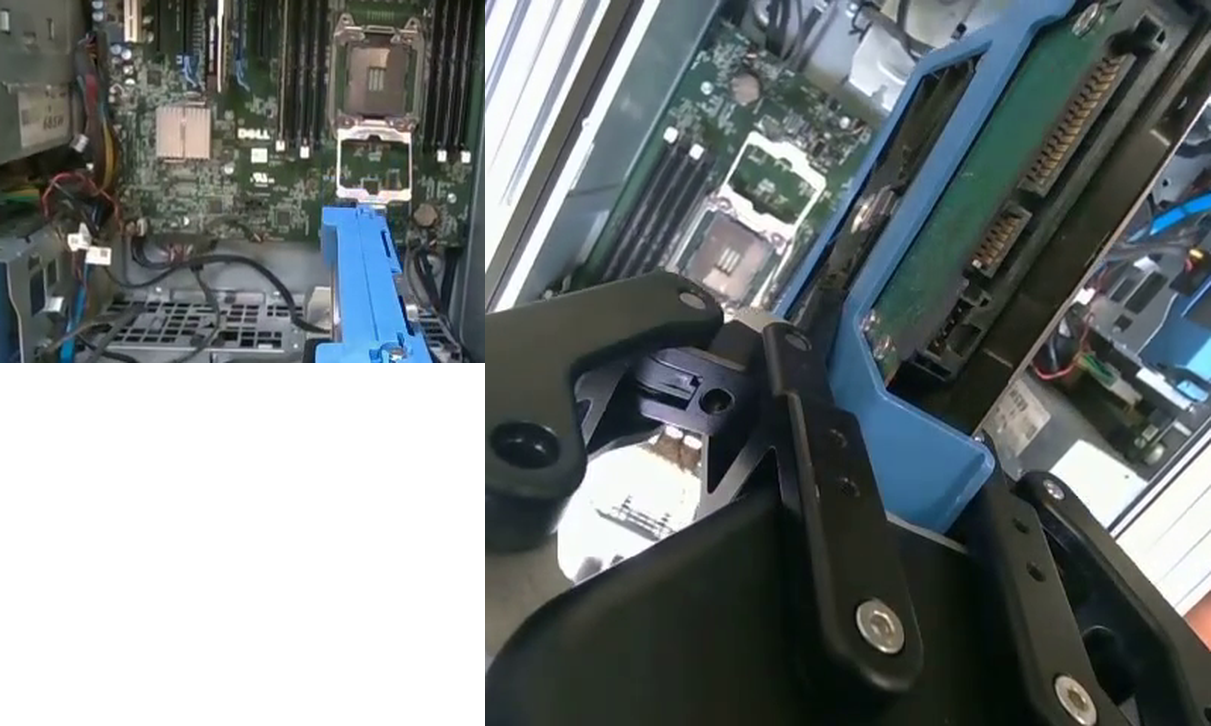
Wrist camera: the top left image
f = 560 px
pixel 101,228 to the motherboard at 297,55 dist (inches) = 8.3
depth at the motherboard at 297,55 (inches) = 18.2
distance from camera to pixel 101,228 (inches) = 18.4
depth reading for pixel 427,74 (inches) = 18.0
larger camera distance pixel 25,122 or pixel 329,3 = pixel 329,3
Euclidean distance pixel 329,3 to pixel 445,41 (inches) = 4.0
